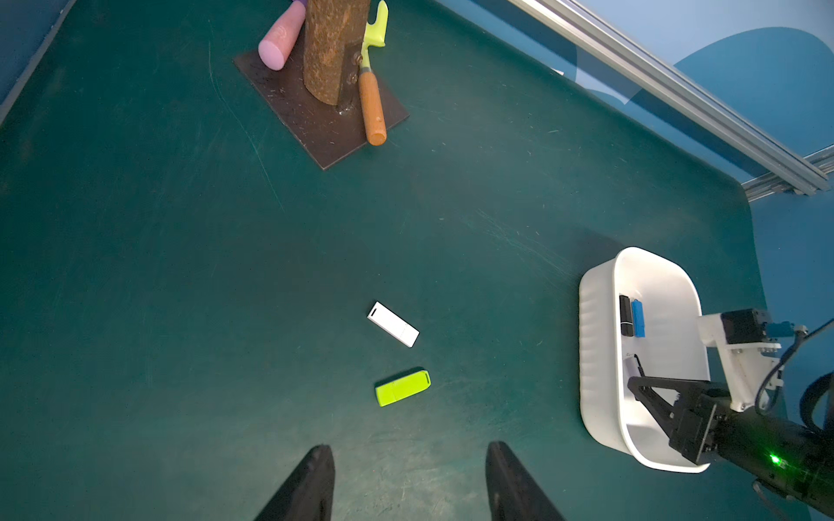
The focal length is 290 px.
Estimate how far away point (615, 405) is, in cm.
32.3
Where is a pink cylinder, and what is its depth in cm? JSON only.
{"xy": [279, 44], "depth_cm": 29.1}
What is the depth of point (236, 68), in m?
0.304
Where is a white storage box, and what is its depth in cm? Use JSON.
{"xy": [591, 342], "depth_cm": 37.0}
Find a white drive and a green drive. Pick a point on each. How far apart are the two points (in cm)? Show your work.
White drive: pixel (392, 324), depth ≈ 30.1 cm
Green drive: pixel (403, 387), depth ≈ 29.5 cm
Gap across the image ≈ 5.9 cm
Depth gap = 30.1 - 29.5 = 0.6 cm
Total distance = sqrt(gap across the image^2 + depth gap^2) = sqrt(5.9^2 + 0.6^2) = 5.9 cm
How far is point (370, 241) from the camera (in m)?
0.317
